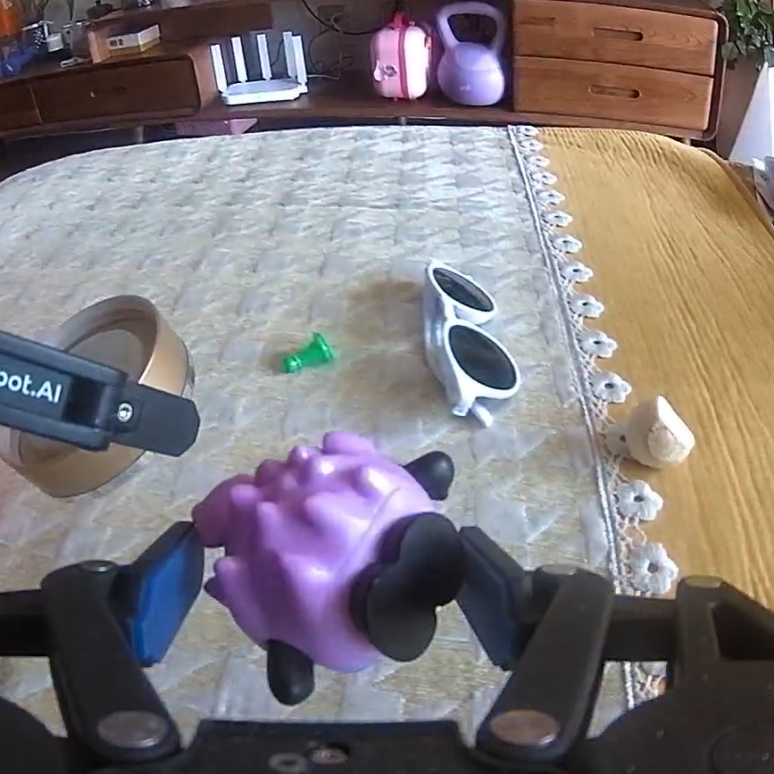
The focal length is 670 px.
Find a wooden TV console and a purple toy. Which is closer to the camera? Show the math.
Wooden TV console: pixel (600, 57), depth ~ 134.5 cm
Purple toy: pixel (337, 569), depth ~ 11.6 cm
Comparison: 11.6 < 134.5
Closer to the camera: purple toy
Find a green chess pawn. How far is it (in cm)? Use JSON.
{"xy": [312, 355], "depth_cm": 34.1}
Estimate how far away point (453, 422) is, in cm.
30.3
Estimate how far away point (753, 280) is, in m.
0.367
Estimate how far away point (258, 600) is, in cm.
11.9
